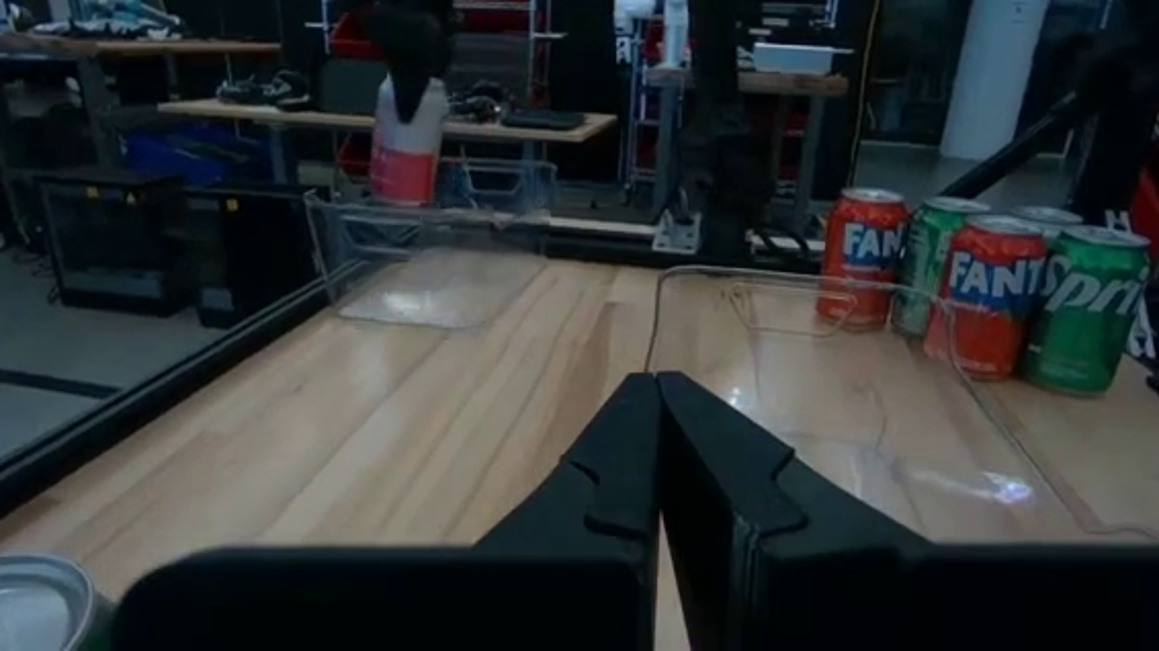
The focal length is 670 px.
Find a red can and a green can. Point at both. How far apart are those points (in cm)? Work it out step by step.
Red can: pixel (996, 263), depth ~ 49.2 cm
Green can: pixel (1096, 279), depth ~ 47.4 cm
Offset across the image ~ 6.4 cm
Depth offset = 49.2 - 47.4 = 1.8 cm
Straight-line distance = sqrt(offset across the image**2 + depth offset**2) = sqrt(6.4**2 + 1.8**2) = 6.6 cm
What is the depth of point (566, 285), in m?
0.694
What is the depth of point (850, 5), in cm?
384.3
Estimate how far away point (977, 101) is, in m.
4.014
